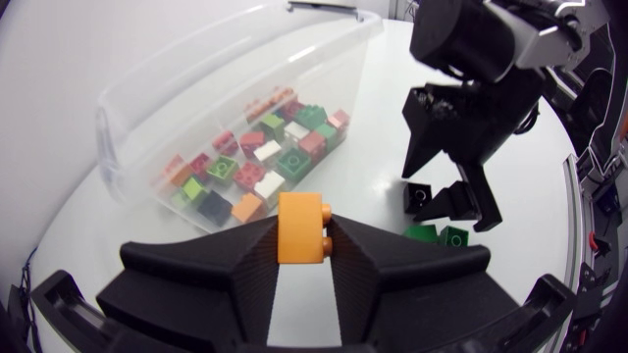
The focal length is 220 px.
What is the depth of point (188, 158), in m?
0.104
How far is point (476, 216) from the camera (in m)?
0.142
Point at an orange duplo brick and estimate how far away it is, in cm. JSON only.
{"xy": [302, 227], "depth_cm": 9.4}
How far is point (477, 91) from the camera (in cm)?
13.6
